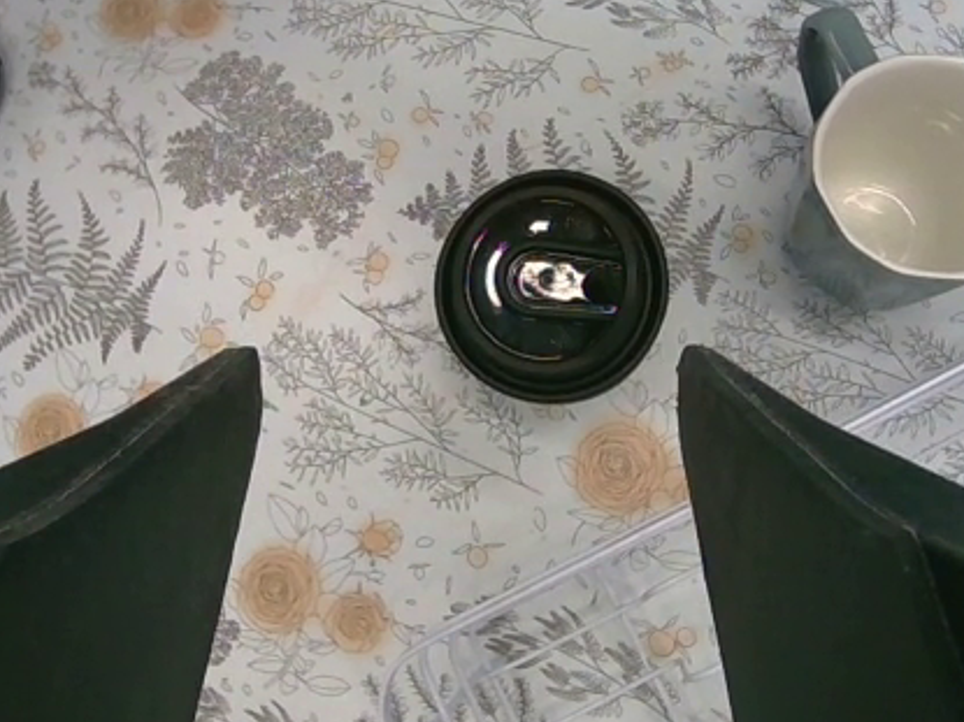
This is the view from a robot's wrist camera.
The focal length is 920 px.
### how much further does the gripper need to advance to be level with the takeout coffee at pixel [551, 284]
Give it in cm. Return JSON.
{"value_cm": 12.6}

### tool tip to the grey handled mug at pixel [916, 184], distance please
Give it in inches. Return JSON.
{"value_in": 11.1}

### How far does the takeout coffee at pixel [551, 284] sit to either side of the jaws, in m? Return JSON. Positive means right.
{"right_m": 0.029}

